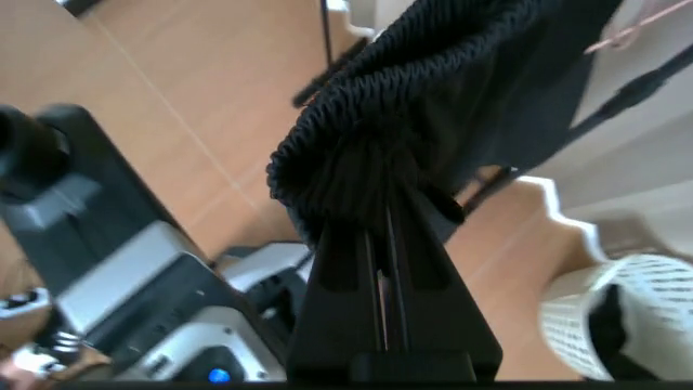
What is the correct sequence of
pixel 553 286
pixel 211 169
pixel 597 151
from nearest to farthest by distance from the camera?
pixel 597 151
pixel 553 286
pixel 211 169

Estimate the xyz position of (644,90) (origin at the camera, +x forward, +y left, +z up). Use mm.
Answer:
(453, -393, 137)

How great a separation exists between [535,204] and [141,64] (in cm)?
167.3

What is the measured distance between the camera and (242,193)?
1332 mm

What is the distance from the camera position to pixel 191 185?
134.8 centimetres

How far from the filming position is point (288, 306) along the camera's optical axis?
3.340 ft

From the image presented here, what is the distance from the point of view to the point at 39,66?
1.497 meters

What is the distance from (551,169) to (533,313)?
488 millimetres

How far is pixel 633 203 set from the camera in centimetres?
91.9

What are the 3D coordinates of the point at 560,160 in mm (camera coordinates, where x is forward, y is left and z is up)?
(1087, -676, 108)

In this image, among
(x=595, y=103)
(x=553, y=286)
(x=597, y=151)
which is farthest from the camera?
(x=553, y=286)

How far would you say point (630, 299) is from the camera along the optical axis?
1.128m

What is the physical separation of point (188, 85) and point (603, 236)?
1643mm

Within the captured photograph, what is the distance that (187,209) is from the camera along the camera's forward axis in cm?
132.6

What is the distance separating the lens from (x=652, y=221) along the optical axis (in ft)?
3.087

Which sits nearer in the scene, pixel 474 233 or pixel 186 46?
pixel 474 233

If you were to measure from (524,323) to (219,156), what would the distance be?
1.255 metres

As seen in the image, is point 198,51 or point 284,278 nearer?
point 284,278

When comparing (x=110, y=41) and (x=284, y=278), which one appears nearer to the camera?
(x=284, y=278)

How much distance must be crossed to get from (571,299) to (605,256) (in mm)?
368

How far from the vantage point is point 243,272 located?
994mm

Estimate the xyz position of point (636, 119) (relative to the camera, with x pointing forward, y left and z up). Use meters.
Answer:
(0.780, -0.658, 0.171)

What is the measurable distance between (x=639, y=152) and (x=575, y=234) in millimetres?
467
